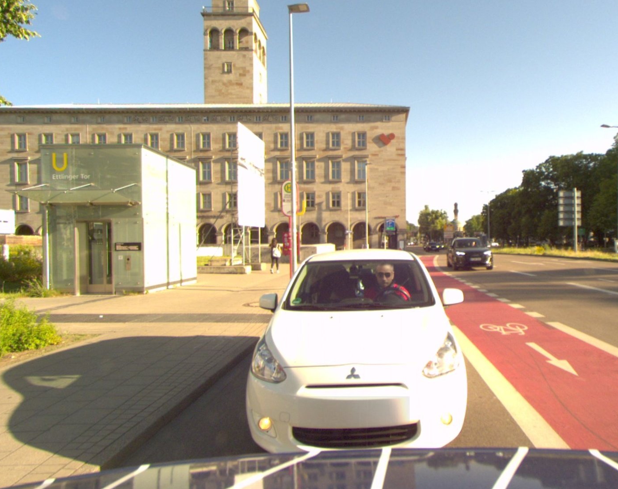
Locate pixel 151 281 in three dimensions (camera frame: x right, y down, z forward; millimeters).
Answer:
(-4422, 1102, 13094)

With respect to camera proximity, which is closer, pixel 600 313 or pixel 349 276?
pixel 349 276

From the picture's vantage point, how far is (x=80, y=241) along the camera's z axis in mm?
13098

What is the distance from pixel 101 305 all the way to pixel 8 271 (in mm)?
6528

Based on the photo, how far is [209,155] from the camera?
194 ft

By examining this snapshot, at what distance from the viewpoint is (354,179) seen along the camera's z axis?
5577 cm

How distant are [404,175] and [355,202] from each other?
7882 mm

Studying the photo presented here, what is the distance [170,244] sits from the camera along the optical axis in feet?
45.7

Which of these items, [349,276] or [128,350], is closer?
[349,276]

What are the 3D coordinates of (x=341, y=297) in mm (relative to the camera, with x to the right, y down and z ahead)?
(437, 640, 4858)

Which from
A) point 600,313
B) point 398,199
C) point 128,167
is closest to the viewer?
point 600,313

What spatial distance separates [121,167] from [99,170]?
60cm

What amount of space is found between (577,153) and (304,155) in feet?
164

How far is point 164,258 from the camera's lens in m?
13.7

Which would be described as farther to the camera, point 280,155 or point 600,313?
point 280,155

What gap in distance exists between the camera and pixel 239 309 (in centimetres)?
1004

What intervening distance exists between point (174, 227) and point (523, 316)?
1097cm

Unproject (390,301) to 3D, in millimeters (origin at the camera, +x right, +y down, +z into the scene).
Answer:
(950, 644, 4427)

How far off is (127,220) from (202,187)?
159ft

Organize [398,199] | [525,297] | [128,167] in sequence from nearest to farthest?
[525,297]
[128,167]
[398,199]

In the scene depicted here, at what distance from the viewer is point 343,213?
2208 inches

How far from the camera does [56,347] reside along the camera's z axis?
714cm

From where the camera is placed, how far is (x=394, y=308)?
382 cm
